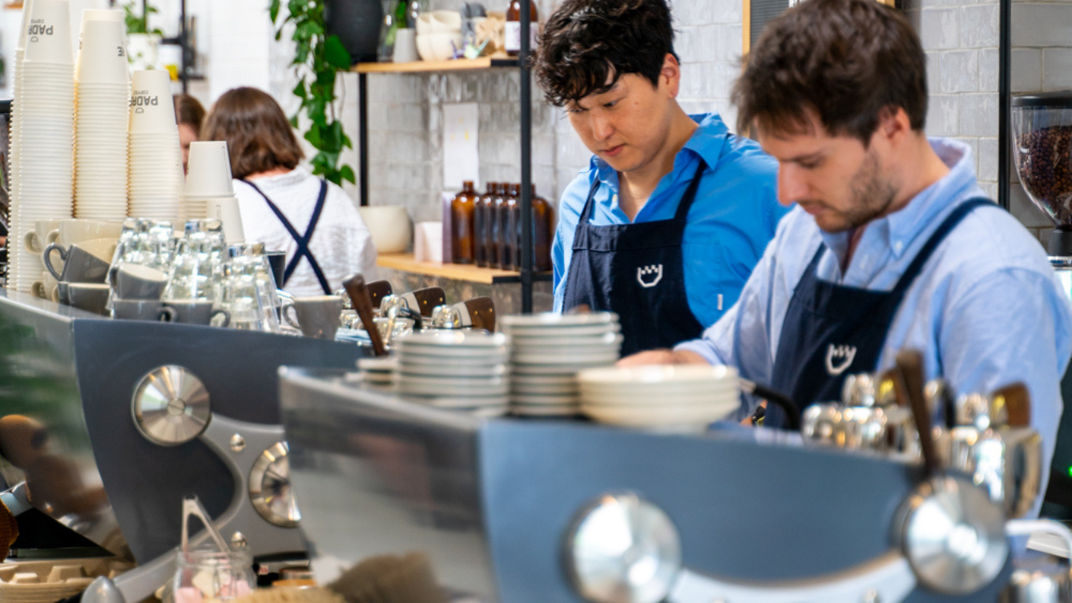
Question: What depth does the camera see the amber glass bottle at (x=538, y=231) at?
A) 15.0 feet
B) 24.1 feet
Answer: A) 15.0 feet

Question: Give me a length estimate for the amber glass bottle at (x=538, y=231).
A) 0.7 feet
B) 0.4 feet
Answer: A) 0.7 feet

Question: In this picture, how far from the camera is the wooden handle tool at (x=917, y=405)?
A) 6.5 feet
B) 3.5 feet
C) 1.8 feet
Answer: A) 6.5 feet

